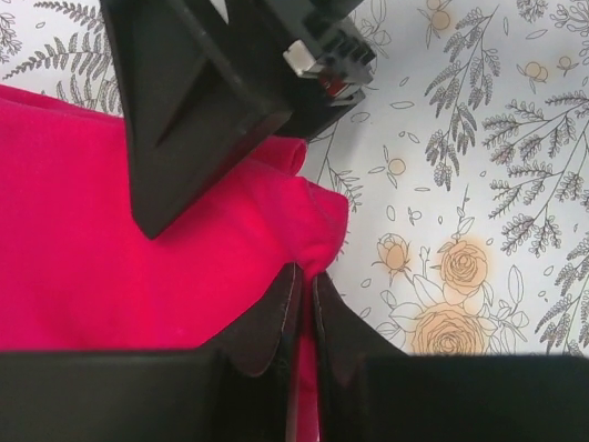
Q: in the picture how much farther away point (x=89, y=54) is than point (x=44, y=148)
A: roughly 0.040 metres
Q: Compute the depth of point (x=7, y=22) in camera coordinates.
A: roughly 0.235 metres
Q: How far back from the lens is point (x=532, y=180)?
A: roughly 0.237 metres
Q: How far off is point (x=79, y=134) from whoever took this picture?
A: roughly 0.193 metres
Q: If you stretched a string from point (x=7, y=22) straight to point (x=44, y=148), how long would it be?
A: roughly 0.094 metres
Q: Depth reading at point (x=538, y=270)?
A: roughly 0.233 metres
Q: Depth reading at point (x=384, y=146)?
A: roughly 0.236 metres
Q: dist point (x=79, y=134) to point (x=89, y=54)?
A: roughly 0.068 metres
